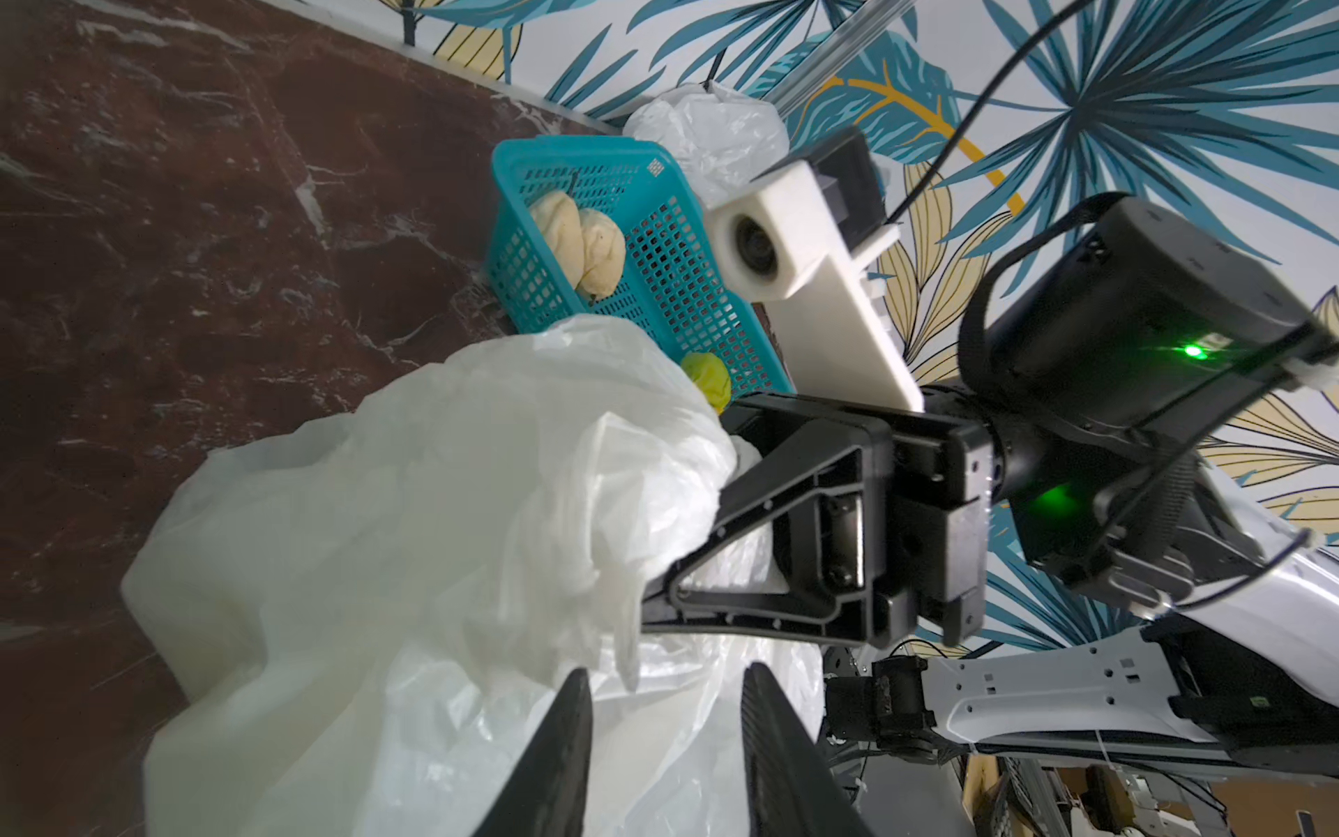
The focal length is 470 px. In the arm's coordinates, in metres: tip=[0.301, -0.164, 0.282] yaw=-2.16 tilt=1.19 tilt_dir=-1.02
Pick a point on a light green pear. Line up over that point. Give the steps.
Light green pear: at (707, 373)
Where the gripper would land: (314, 702)
Error right in the picture ≈ 0.256 m
Error up in the picture ≈ 0.297 m
Picture right, in the arm's axes = (cos(yaw), sin(yaw)) = (cos(-2.16), sin(-2.16)) = (-0.556, -0.831)
Picture up, in the arm's axes = (-sin(yaw), cos(yaw)) = (0.831, -0.556)
Move = error right × picture right + error up × picture up = 0.256 × (-0.556, -0.831) + 0.297 × (0.831, -0.556) = (0.104, -0.378) m
Target = tip + move = (0.301, -0.164) + (0.104, -0.378) = (0.405, -0.542) m
Distance to move = √(0.104² + (-0.378)²) = 0.392 m
Lined up before moving (within 0.02 m)? 0.392 ≥ 0.02, so no
